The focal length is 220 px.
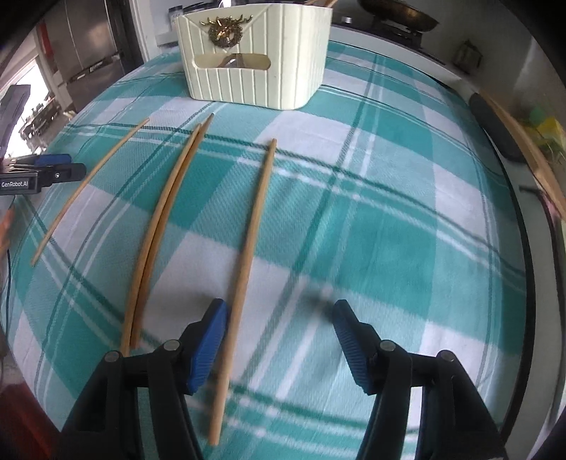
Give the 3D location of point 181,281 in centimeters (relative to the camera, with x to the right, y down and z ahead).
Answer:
(-6.2, 2.4, 12.7)

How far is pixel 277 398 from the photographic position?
10.0 cm

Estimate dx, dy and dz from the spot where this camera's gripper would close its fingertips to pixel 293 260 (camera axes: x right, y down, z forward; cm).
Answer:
(0.8, -2.6, 0.6)

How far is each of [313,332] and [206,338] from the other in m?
0.062

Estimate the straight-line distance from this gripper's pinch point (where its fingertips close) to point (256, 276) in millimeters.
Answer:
23

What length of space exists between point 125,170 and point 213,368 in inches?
7.76

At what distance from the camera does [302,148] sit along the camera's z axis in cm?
17.8

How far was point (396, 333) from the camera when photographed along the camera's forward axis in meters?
0.115

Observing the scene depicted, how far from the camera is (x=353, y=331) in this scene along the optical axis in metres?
0.086

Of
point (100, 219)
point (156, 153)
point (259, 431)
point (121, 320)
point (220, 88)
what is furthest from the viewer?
point (220, 88)

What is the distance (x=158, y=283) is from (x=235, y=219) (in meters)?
0.068

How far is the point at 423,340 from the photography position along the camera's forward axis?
0.365 feet

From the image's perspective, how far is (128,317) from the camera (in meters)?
0.113

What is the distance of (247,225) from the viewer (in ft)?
0.474

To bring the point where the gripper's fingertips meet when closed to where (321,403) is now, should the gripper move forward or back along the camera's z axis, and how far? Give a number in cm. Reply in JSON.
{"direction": "back", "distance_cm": 3.1}

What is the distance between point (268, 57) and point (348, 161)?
128 mm

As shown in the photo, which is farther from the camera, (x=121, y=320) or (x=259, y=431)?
(x=121, y=320)

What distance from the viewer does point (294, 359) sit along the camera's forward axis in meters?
0.110

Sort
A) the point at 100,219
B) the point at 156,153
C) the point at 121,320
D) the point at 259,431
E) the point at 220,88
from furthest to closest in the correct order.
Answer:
the point at 220,88, the point at 156,153, the point at 100,219, the point at 121,320, the point at 259,431

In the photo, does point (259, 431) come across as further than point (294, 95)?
No

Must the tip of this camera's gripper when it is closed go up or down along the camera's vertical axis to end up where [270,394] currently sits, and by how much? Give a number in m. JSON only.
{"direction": "down", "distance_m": 0.047}

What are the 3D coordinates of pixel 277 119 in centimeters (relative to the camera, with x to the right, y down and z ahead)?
(-0.2, -12.8, 19.8)

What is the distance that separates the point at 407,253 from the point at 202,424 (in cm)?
17.7

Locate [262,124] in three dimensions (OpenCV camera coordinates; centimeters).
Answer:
(-1.7, -12.0, 19.4)

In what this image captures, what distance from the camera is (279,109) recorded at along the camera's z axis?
8.09 inches

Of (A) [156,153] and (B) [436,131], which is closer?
(A) [156,153]

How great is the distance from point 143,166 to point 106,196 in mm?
48
